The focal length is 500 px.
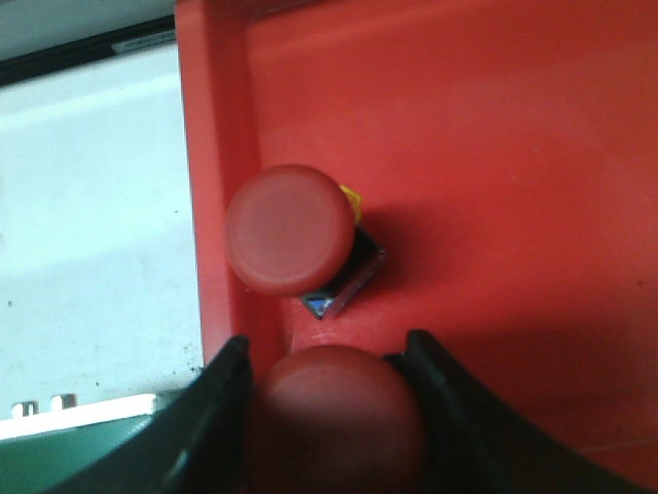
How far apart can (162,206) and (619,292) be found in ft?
0.654

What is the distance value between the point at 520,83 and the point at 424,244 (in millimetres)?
84

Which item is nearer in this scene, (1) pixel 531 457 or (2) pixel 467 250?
(1) pixel 531 457

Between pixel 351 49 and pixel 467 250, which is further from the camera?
pixel 351 49

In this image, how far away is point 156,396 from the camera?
0.480 ft

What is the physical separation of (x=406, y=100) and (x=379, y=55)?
0.090ft

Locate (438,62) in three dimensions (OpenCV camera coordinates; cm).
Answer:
(5.2, -8.0, 23.6)

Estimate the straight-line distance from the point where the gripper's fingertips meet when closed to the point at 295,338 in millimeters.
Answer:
99

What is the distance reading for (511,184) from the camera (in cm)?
21.5

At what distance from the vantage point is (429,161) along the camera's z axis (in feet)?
0.736

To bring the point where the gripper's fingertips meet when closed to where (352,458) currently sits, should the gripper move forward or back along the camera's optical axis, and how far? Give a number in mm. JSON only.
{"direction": "back", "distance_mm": 27}

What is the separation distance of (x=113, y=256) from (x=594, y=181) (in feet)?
0.706

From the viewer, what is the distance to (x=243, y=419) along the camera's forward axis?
96mm

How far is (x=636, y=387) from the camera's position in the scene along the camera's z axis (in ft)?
0.600

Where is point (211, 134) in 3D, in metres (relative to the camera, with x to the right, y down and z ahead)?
(-0.048, -0.042, 0.213)

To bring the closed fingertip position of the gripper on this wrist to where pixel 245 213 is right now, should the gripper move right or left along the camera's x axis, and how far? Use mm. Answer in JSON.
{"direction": "left", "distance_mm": 27}

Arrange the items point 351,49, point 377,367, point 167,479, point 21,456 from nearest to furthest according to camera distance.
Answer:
point 167,479, point 377,367, point 21,456, point 351,49

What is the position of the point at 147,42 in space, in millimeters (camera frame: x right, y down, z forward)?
(-94, -101, 269)

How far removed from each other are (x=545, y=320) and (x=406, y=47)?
0.450ft

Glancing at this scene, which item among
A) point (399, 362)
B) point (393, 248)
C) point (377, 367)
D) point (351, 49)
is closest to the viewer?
point (377, 367)

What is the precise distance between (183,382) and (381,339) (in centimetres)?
8.7

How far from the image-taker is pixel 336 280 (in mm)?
182

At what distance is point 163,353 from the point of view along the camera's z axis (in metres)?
0.224

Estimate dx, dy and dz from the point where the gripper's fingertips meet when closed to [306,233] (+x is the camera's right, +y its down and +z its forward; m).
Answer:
(-0.008, -0.033, 0.026)

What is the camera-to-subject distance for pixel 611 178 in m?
0.208

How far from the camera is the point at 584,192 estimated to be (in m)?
0.209

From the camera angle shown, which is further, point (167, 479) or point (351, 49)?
point (351, 49)
